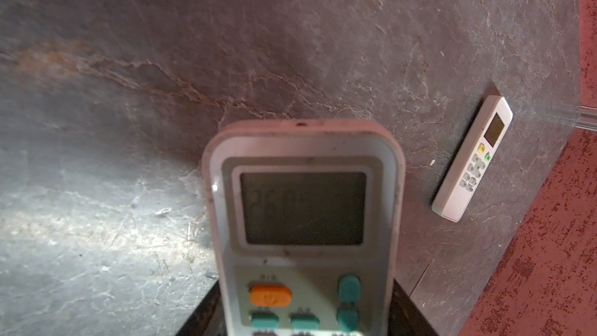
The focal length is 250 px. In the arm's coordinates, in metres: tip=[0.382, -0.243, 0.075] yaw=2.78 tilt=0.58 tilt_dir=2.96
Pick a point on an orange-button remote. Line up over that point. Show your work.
Orange-button remote: at (272, 296)
Spot straight below the gripper: (302, 290)
Gap right in the image ≈ -0.017 m
Gap up in the image ≈ 0.016 m, after correcting for the viewing angle (in raw pixels, the point is below the landing spot)
Image right, in the arm's axes = (cos(yaw), sin(yaw)) = (cos(2.78), sin(2.78)) = (-0.935, 0.354)
Image up, in the arm's axes = (-sin(yaw), cos(yaw)) = (-0.354, -0.935)
Move = gap right × image right + gap up × image up = -0.017 × (-0.935, 0.354) + 0.016 × (-0.354, -0.935) = (0.010, -0.021) m
New position = tip + move = (0.382, -0.243) + (0.010, -0.021) = (0.392, -0.264) m
Length of the move = √(0.010² + (-0.021)²) = 0.023 m
Lined up before moving (within 0.02 m)? 0.023 ≥ 0.02, so no
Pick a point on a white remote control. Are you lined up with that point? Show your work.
White remote control: at (491, 124)
Spot straight below the gripper: (302, 290)
Gap right in the image ≈ 0.260 m
Gap up in the image ≈ 0.012 m
Image right, in the arm's axes = (cos(yaw), sin(yaw)) = (cos(2.78), sin(2.78)) = (-0.935, 0.354)
Image up, in the arm's axes = (-sin(yaw), cos(yaw)) = (-0.354, -0.935)
Move = gap right × image right + gap up × image up = 0.260 × (-0.935, 0.354) + 0.012 × (-0.354, -0.935) = (-0.247, 0.081) m
New position = tip + move = (0.382, -0.243) + (-0.247, 0.081) = (0.135, -0.162) m
Length of the move = √((-0.247)² + 0.081²) = 0.260 m
Lined up (within 0.02 m)? 0.260 ≥ 0.02, so no
